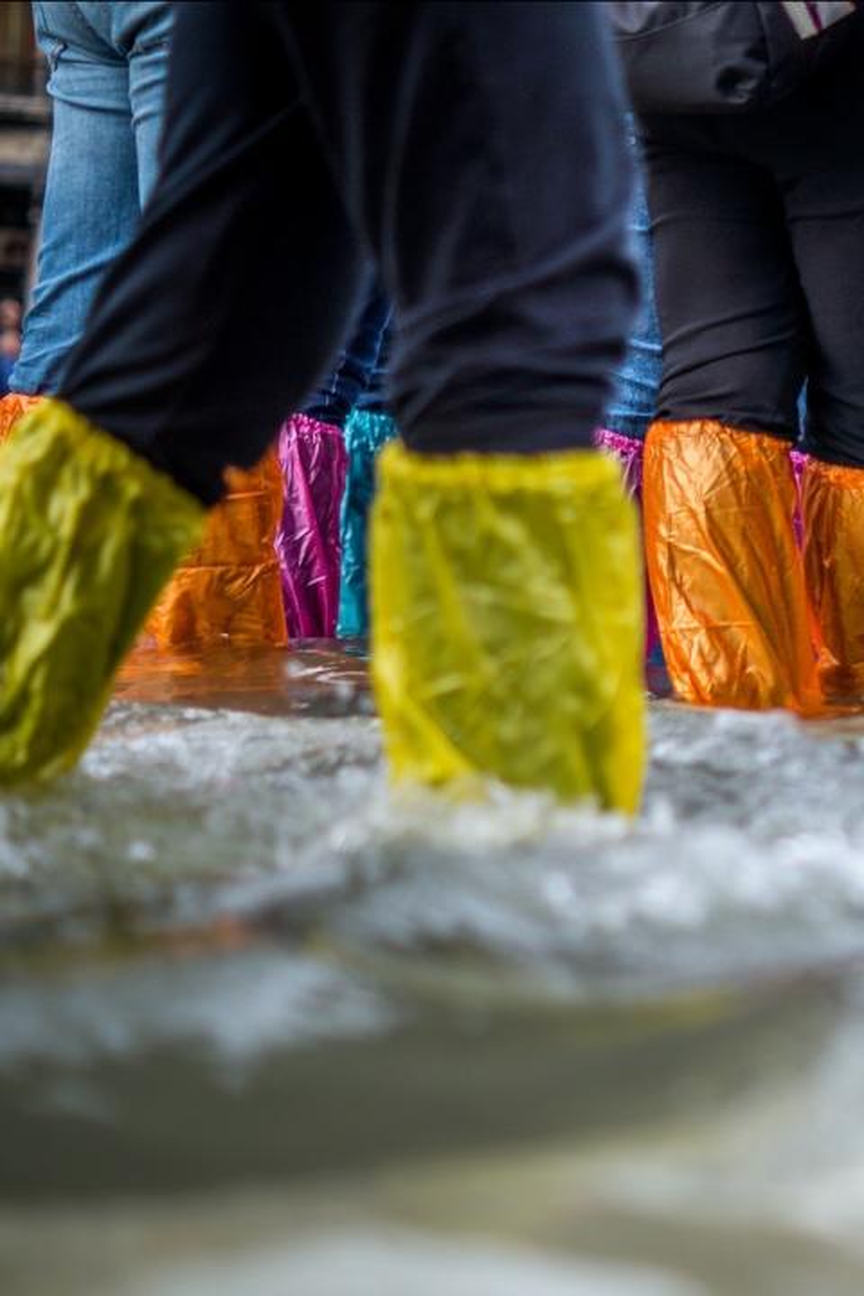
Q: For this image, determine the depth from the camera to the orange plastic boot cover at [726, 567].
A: Along the camera's viewing axis, the orange plastic boot cover at [726, 567] is 9.5 feet out.
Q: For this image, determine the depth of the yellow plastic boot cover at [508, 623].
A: Along the camera's viewing axis, the yellow plastic boot cover at [508, 623] is 6.8 feet out.
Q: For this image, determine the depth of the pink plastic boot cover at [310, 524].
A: Along the camera's viewing axis, the pink plastic boot cover at [310, 524] is 11.8 feet out.
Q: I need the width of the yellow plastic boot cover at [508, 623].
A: For the yellow plastic boot cover at [508, 623], the width is 0.7 feet.
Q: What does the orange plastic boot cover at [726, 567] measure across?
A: The orange plastic boot cover at [726, 567] is approximately 0.6 feet in width.
